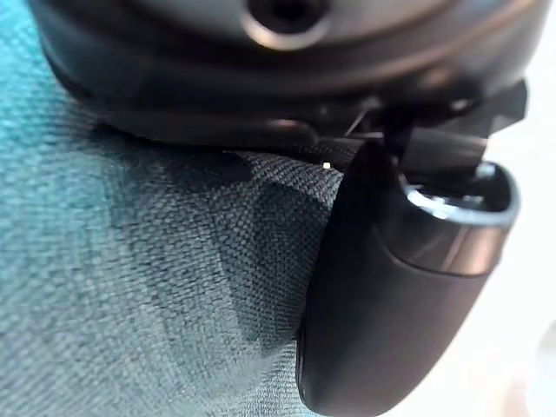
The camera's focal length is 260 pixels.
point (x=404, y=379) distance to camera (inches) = 2.6
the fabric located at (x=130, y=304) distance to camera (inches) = 2.4
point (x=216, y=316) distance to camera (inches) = 2.8
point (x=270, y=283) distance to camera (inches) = 2.9
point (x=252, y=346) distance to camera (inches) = 3.1
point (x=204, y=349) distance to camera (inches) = 2.8
